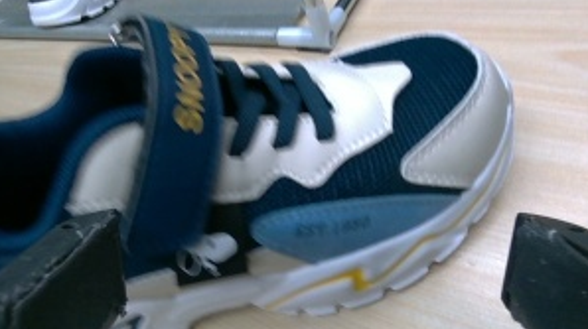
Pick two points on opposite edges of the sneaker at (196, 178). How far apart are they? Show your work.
Physical span: about 10.0 cm
Opposite edges: (151, 21), (234, 308)
Apparent span = sqrt((234 - 151)^2 + (308 - 21)^2) = 299 px
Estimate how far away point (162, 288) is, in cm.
13.5
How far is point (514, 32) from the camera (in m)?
0.22
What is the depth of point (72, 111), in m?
0.14
